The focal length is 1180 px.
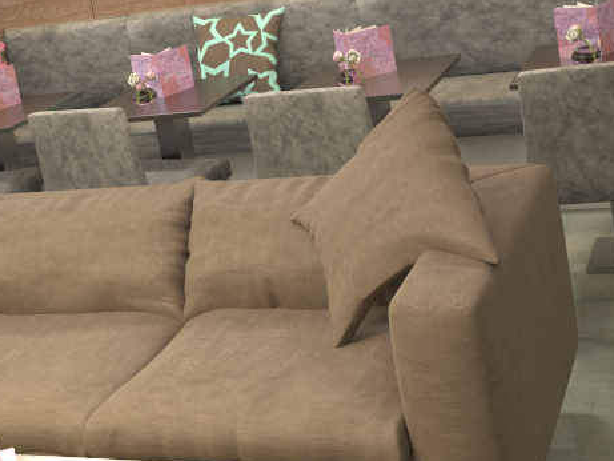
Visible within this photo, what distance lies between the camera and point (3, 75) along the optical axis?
4498 millimetres

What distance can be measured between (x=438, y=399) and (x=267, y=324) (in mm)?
643

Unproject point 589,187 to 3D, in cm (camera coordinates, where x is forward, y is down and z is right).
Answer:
(320, -12, 75)

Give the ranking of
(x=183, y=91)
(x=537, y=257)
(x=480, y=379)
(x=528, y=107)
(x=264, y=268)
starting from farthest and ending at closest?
(x=183, y=91) → (x=528, y=107) → (x=264, y=268) → (x=537, y=257) → (x=480, y=379)

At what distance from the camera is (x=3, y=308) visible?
3108 millimetres

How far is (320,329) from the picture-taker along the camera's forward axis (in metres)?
2.68

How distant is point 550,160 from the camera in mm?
3199

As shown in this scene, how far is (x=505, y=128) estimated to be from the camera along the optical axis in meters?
4.16

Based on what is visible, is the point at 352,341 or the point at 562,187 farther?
the point at 562,187

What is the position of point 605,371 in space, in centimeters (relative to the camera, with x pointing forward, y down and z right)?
(316, 35, 76)

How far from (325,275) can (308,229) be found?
5.4 inches

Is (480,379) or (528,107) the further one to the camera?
(528,107)

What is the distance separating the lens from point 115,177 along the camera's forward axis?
3.72 metres

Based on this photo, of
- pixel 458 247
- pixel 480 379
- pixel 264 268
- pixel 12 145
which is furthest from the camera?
pixel 12 145

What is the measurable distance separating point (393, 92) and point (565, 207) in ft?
3.31

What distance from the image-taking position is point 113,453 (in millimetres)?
2511

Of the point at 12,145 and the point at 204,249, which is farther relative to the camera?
the point at 12,145

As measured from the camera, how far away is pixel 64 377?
2.69 metres

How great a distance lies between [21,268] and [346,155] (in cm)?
97

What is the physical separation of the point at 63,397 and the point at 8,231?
0.64 metres

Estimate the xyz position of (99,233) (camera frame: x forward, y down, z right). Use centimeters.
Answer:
(299, 1, -52)

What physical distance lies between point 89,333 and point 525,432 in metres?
1.09

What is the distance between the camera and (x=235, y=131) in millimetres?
4538
